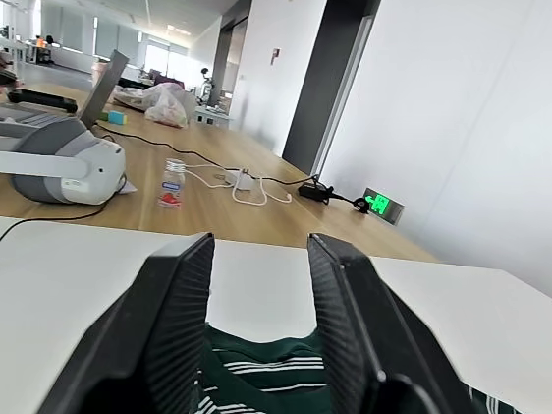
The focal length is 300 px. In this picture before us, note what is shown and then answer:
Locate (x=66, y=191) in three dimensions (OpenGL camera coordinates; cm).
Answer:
(-27.2, 2.0, -38.4)

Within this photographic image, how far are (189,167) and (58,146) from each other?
0.410 meters

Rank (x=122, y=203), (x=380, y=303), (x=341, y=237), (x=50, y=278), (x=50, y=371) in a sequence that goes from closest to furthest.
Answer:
1. (x=380, y=303)
2. (x=50, y=371)
3. (x=50, y=278)
4. (x=122, y=203)
5. (x=341, y=237)

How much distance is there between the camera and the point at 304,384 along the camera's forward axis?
0.240 m

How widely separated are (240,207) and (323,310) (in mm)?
552

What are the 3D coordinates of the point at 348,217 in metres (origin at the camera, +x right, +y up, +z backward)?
(0.192, -0.029, -0.793)

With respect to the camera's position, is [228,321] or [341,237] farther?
[341,237]

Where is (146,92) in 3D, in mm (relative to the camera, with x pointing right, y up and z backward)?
(-627, 550, -1471)

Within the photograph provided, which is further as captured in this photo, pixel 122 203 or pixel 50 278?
pixel 122 203

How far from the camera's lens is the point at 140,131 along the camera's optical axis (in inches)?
40.29

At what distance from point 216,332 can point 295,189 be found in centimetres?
66.5

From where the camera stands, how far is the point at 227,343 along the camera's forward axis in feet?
0.851

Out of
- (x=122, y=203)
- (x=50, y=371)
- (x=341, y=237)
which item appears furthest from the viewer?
(x=341, y=237)

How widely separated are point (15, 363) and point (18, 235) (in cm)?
17.8

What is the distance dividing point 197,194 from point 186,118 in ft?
3.050

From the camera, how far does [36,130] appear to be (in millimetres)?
372

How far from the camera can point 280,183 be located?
92.4cm

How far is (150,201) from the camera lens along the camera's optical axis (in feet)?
1.685

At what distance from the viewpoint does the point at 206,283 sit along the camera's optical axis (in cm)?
8.5

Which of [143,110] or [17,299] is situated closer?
[17,299]

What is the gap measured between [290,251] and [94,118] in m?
0.654

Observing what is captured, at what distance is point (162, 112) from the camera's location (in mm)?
1363

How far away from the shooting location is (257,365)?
0.806 feet
